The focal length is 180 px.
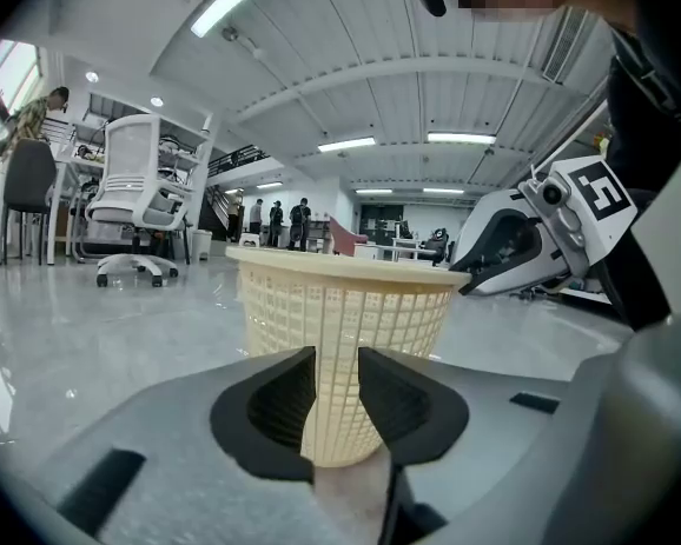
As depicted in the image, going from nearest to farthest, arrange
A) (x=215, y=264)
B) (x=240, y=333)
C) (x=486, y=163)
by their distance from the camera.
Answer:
1. (x=240, y=333)
2. (x=215, y=264)
3. (x=486, y=163)

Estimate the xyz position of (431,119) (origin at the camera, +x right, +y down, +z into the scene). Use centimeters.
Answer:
(166.5, -272.0, 232.9)

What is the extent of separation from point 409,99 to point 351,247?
8.706 ft

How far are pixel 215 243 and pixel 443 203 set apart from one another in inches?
258.42

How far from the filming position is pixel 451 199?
5.144 metres

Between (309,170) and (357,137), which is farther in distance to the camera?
(309,170)

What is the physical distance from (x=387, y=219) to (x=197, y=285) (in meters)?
5.580

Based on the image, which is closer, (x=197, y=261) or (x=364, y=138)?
(x=197, y=261)

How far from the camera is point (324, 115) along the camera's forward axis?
2.637 m

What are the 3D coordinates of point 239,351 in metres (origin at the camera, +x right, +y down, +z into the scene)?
(-0.247, 0.199, 0.390)

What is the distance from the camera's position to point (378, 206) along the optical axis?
5.594 metres

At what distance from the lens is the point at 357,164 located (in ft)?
14.561

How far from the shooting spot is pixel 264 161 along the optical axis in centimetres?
462.2

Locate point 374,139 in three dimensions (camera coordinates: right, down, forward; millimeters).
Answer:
(627, -2430, 2725)

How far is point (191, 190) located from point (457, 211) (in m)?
7.081

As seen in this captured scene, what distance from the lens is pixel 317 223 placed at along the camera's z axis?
5.165 m

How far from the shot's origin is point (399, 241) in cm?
372.9

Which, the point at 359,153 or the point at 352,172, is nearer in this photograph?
the point at 359,153

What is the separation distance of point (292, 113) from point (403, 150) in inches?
97.47

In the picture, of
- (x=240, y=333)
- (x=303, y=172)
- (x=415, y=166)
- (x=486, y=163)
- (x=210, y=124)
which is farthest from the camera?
(x=303, y=172)

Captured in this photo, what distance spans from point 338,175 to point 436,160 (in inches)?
109.78

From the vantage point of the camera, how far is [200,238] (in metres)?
1.945

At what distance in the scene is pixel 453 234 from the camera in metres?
5.353
